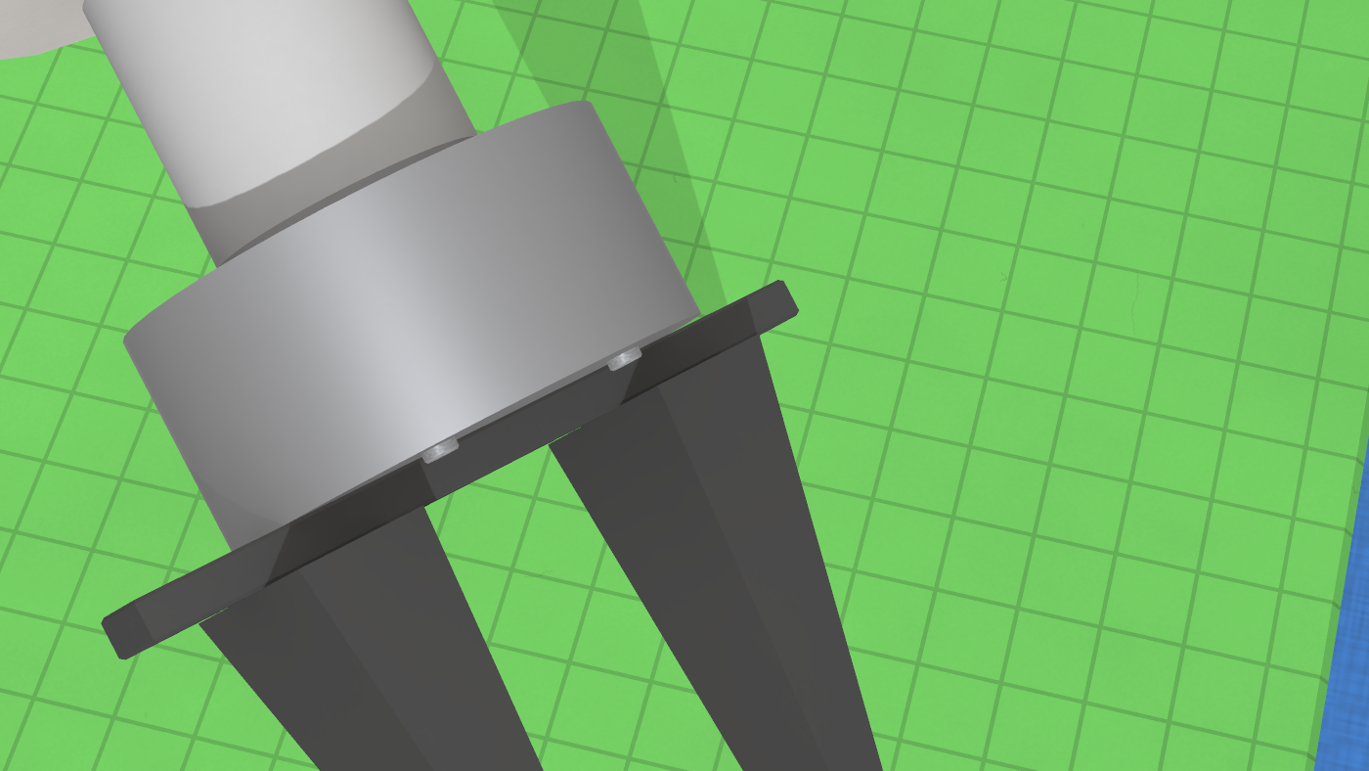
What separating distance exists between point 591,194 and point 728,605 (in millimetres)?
65

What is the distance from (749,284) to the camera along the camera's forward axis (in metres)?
0.636

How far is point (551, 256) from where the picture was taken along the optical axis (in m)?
0.373

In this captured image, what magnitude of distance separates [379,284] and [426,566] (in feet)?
0.122

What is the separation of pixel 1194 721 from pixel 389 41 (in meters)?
0.266

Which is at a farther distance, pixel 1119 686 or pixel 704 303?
pixel 704 303

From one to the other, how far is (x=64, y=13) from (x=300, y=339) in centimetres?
7.3

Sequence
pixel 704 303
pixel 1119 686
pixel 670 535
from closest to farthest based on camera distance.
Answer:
pixel 670 535, pixel 1119 686, pixel 704 303

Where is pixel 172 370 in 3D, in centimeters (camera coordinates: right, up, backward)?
(-6.7, 0.2, -38.0)

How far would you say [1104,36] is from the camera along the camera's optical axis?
0.667 metres

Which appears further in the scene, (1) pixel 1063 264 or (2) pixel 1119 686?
(1) pixel 1063 264

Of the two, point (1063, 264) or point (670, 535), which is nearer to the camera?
point (670, 535)

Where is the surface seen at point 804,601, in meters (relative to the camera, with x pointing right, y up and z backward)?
(0.017, -0.030, -0.412)

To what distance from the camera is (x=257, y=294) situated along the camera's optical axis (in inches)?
14.50

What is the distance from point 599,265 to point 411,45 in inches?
1.68

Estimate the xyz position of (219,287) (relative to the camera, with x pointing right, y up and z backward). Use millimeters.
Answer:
(-59, 12, -370)

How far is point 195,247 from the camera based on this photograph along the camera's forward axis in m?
0.642

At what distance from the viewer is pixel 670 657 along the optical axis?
593mm

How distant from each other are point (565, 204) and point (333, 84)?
0.035 m

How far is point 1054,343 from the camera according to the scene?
62.8 cm

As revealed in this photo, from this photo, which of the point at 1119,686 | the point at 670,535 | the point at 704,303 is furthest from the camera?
the point at 704,303

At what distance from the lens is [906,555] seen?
0.603 meters

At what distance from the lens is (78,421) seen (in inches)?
24.44
